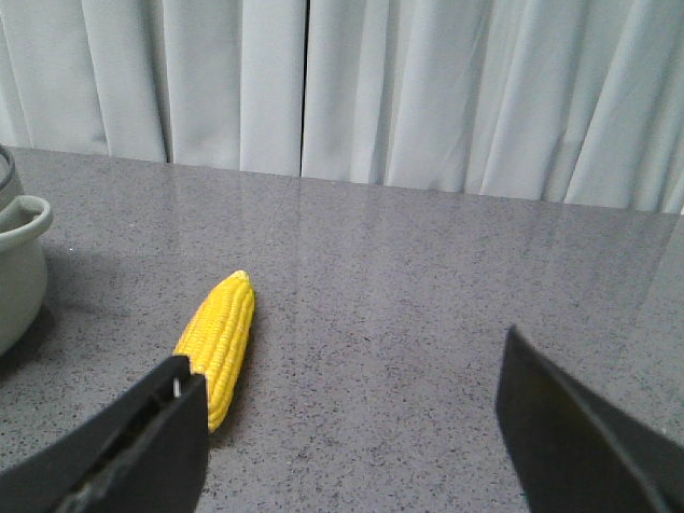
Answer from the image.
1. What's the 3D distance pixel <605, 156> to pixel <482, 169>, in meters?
0.167
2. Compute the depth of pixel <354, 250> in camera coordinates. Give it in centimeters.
60.8
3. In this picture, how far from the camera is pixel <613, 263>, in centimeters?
63.7
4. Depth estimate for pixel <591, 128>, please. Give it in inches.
28.6
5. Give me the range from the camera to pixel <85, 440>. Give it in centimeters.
8.1
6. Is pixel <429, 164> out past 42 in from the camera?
no
